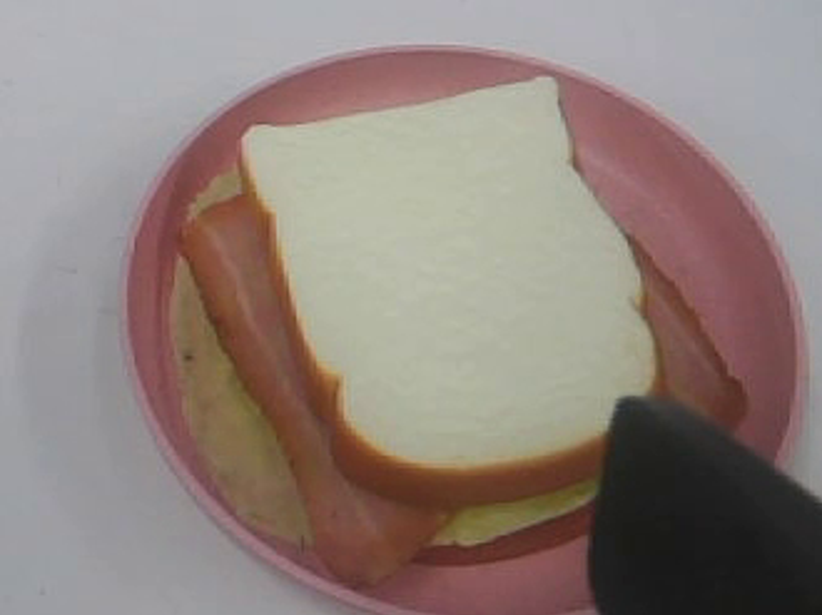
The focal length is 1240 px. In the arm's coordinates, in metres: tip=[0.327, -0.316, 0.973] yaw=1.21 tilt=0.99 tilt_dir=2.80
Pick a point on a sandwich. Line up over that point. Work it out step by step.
Sandwich: pixel (449, 287)
Spot straight below the gripper: below the image
Offset right in the image ≈ 0.062 m
Offset up in the image ≈ 0.138 m
Image right, in the arm's axes = (cos(yaw), sin(yaw)) = (cos(1.21), sin(1.21)) = (0.353, 0.936)
Image up, in the arm's axes = (-sin(yaw), cos(yaw)) = (-0.936, 0.353)
Move = offset right × image right + offset up × image up = 0.062 × (0.353, 0.936) + 0.138 × (-0.936, 0.353) = (-0.107, 0.107) m
Target = tip + move = (0.327, -0.316) + (-0.107, 0.107) = (0.220, -0.209) m
Length of the move = √((-0.107)² + 0.107²) = 0.151 m
Lined up already (within 0.02 m)? 0.151 ≥ 0.02, so no
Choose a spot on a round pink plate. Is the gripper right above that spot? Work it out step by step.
Round pink plate: pixel (718, 212)
Spot straight below the gripper: below the image
Offset right in the image ≈ 0.157 m
Offset up in the image ≈ 0.181 m
Image right, in the arm's axes = (cos(yaw), sin(yaw)) = (cos(1.21), sin(1.21)) = (0.353, 0.936)
Image up, in the arm's axes = (-sin(yaw), cos(yaw)) = (-0.936, 0.353)
Move = offset right × image right + offset up × image up = 0.157 × (0.353, 0.936) + 0.181 × (-0.936, 0.353) = (-0.114, 0.211) m
Target = tip + move = (0.327, -0.316) + (-0.114, 0.211) = (0.213, -0.105) m
Length of the move = √((-0.114)² + 0.211²) = 0.240 m
Lined up (within 0.02 m)? 0.240 ≥ 0.02, so no
